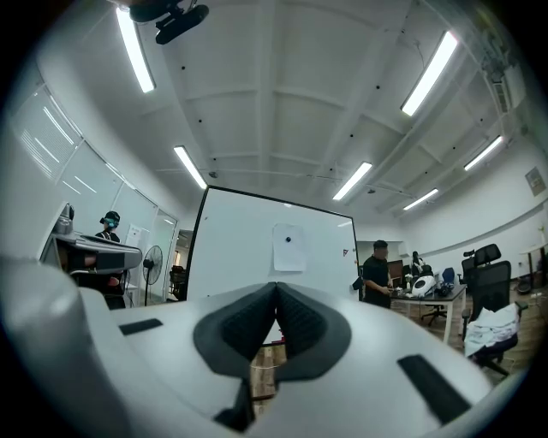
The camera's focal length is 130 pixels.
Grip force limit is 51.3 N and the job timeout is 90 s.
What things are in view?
A whiteboard with a sheet of paper, a standing fan, two people, a desk, office chairs, ceiling lights and dark gripper fingers.
depth from camera for the dark magnet at (x=288, y=239)
84 cm
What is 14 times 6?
84
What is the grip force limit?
51.3 N
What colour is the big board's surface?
White
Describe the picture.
A wide-angle view from a gripper shows a bright office or lab with a whiteboard ahead, a person on either side, and desks and chairs to the right.
Can you tell me which is farther away, pixel (x=236, y=262) or pixel (x=169, y=251)?
pixel (x=169, y=251)
